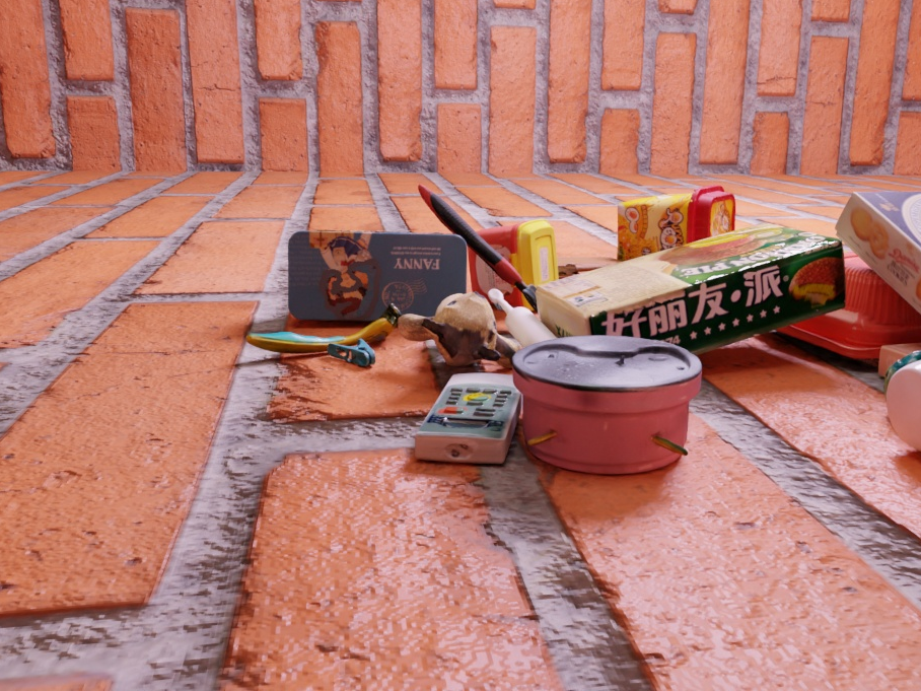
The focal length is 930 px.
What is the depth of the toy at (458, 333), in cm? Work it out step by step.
Opposite edges: (397, 321), (519, 347)
Real size ≈ 10.2 cm
Size in the image = √((519 − 397)² + (347 − 321)²) = 125 px
Depth = focal length × real size ÷ size in the image = 930 × 10.2 ÷ 125 = 75.9 cm
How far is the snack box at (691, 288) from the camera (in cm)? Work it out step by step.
Opposite edges: (548, 329), (843, 249)
Real size ≈ 25.8 cm
Size in the image = √((843 − 548)² + (329 − 249)²) = 306 px
Depth = focal length × real size ÷ size in the image = 930 × 25.8 ÷ 306 = 78.4 cm
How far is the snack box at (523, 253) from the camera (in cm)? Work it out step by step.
Opposite edges: (468, 263), (557, 263)
Real size ≈ 9.3 cm
Size in the image = 557 − 468 = 89 px
Depth = focal length × real size ÷ size in the image = 930 × 9.3 ÷ 89 = 97.2 cm
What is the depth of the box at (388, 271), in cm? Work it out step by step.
Opposite edges: (289, 275), (466, 279)
Real size ≈ 17.1 cm
Size in the image = √((466 − 289)² + (279 − 275)²) = 177 px
Depth = focal length × real size ÷ size in the image = 930 × 17.1 ÷ 177 = 89.8 cm
